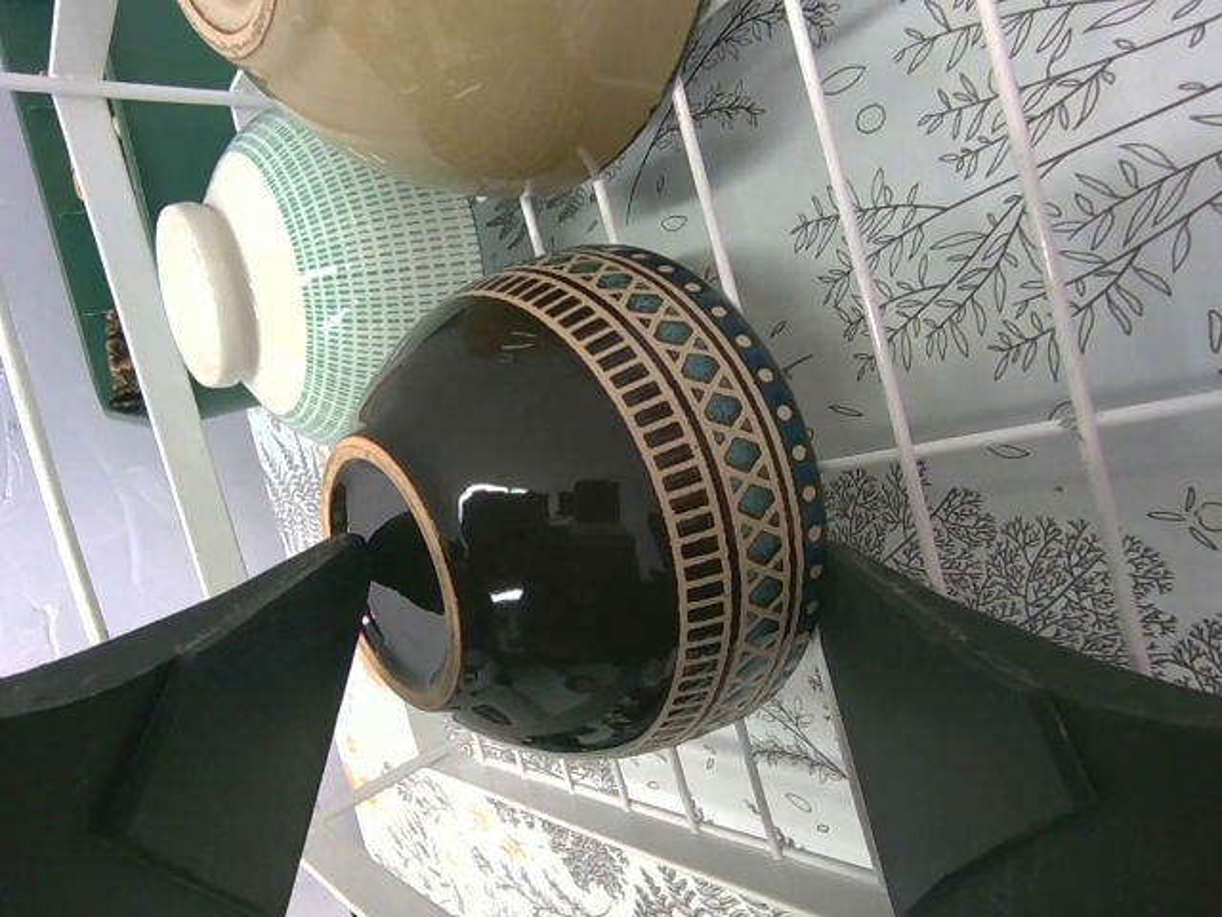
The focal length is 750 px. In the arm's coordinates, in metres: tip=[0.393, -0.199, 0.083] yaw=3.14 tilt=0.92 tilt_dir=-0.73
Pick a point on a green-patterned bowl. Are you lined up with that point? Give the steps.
Green-patterned bowl: pixel (308, 262)
Spot straight below the gripper: (589, 555)
Gap right in the picture ≈ -0.086 m
Gap up in the picture ≈ 0.054 m
Picture right, in the arm's axes = (cos(yaw), sin(yaw)) = (cos(3.14), sin(3.14)) = (-1.000, 0.002)
Picture up, in the arm's axes = (-sin(yaw), cos(yaw)) = (-0.002, -1.000)
Move = gap right × picture right + gap up × picture up = -0.086 × (-1.000, 0.002) + 0.054 × (-0.002, -1.000) = (0.086, -0.054) m
Target = tip + move = (0.393, -0.199) + (0.086, -0.054) = (0.479, -0.253) m
Distance to move = √(0.086² + (-0.054)²) = 0.102 m
Lined up (within 0.02 m)? 0.102 ≥ 0.02, so no
